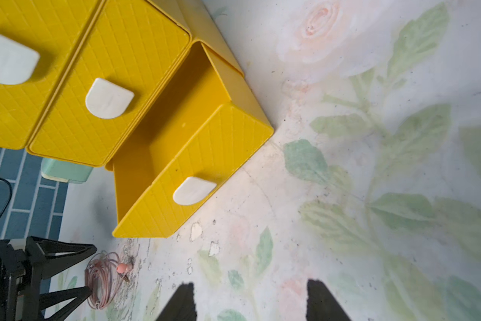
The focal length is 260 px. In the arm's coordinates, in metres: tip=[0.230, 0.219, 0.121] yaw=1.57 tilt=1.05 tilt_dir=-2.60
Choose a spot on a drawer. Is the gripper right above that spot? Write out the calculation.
Drawer: at (134, 45)
Going straight down, the gripper lands at: (355, 276)
Gap right in the image ≈ -0.116 m
Gap up in the image ≈ 0.166 m
Image right, in the arm's axes = (cos(yaw), sin(yaw)) = (cos(1.57), sin(1.57)) = (0.001, 1.000)
Image up, in the arm's axes = (-sin(yaw), cos(yaw)) = (-1.000, 0.001)
Move = gap right * image right + gap up * image up = -0.116 * (0.001, 1.000) + 0.166 * (-1.000, 0.001) = (-0.166, -0.116) m
Goal = tip + move = (0.230, 0.219) + (-0.166, -0.116) = (0.064, 0.103) m
Length of the move = sqrt((-0.166)^2 + (-0.116)^2) = 0.203 m
Lined up (within 0.02 m)? 0.203 >= 0.02, so no
